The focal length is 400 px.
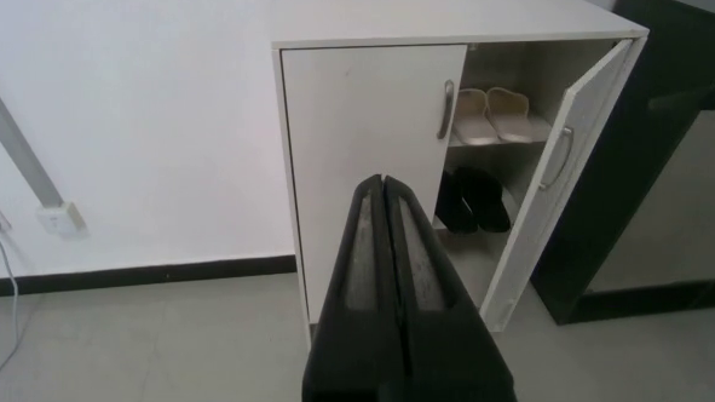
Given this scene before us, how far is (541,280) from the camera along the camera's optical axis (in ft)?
3.344

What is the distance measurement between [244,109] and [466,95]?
41.5 cm

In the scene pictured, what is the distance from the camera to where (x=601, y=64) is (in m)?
0.499

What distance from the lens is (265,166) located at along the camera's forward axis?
2.792 feet

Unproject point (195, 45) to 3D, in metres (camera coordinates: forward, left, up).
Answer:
(0.680, 0.281, 0.269)

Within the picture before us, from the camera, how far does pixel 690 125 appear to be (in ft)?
2.028

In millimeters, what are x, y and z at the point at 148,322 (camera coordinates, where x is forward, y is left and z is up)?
(952, 513, -298)

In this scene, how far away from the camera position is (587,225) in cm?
83.9

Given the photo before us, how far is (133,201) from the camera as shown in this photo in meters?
0.863

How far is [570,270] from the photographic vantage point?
0.903 meters

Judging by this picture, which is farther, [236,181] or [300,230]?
[236,181]

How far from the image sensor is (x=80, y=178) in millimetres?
811

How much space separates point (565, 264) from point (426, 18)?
0.682 metres

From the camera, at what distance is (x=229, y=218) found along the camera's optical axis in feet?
3.060

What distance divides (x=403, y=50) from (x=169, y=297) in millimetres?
866

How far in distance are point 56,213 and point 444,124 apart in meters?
0.827

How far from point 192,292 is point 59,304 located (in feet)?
1.083

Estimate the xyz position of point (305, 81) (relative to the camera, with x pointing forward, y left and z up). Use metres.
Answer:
(0.468, 0.062, 0.141)

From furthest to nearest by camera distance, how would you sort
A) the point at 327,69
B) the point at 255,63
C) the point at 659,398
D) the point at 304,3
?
the point at 659,398, the point at 255,63, the point at 304,3, the point at 327,69

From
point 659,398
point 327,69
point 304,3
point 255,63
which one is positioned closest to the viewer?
point 327,69

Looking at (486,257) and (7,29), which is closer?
(7,29)

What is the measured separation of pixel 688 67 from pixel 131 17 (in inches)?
34.54
